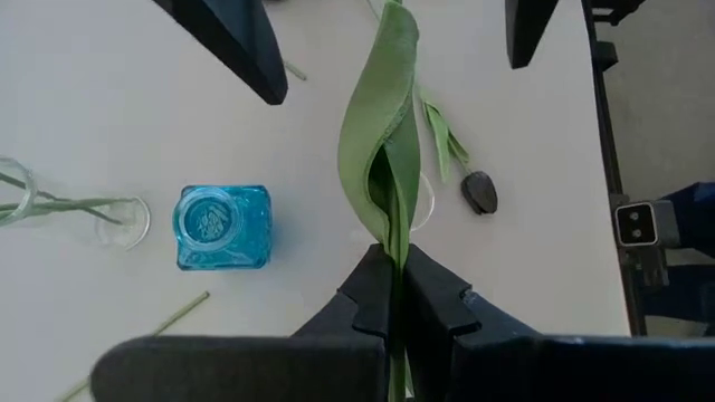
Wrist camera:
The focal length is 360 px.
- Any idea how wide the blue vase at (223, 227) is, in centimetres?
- about 7.2 cm
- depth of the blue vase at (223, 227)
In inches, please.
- about 9.8 in
